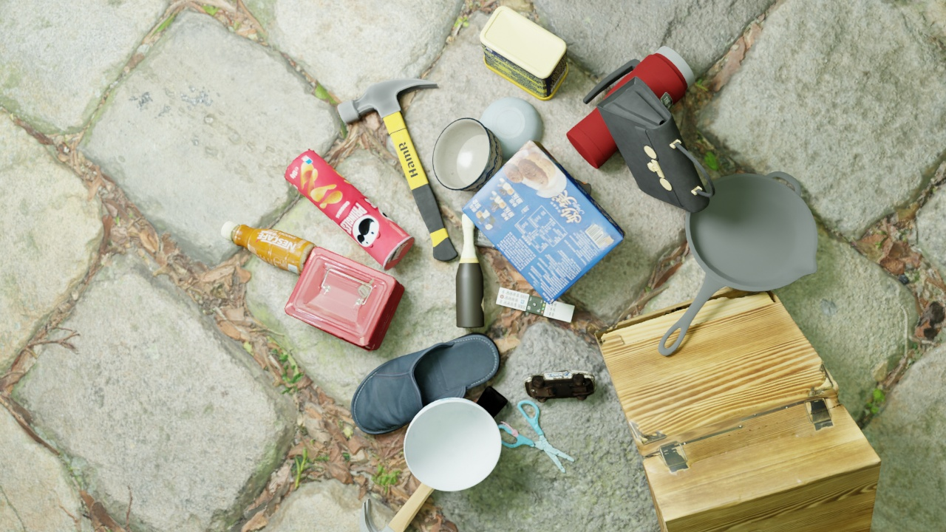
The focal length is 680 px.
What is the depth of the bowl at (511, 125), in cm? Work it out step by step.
Opposite edges: (497, 99), (524, 144)
Real size parallel to the image plane ~ 8.6 cm
Size in the image = sqrt((524 - 497)**2 + (144 - 99)**2) = 52 px
Distance from the camera = focal length * real size / size in the image = 680 * 8.6 / 52 = 112.5 cm
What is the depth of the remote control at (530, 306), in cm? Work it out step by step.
Opposite edges: (497, 295), (573, 314)
Real size parallel to the image plane ~ 12.7 cm
Size in the image = sqrt((573 - 497)**2 + (314 - 295)**2) = 78 px
Distance from the camera = focal length * real size / size in the image = 680 * 12.7 / 78 = 110.7 cm
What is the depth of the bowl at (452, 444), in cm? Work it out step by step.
Opposite edges: (404, 444), (502, 445)
Real size parallel to the image plane ~ 14.9 cm
Size in the image = sqrt((502 - 404)**2 + (445 - 444)**2) = 98 px
Distance from the camera = focal length * real size / size in the image = 680 * 14.9 / 98 = 103.4 cm
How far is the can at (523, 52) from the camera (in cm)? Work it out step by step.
Opposite edges: (482, 28), (564, 79)
Real size parallel to the image plane ~ 15.3 cm
Size in the image = sqrt((564 - 482)**2 + (79 - 28)**2) = 97 px
Distance from the camera = focal length * real size / size in the image = 680 * 15.3 / 97 = 107.3 cm
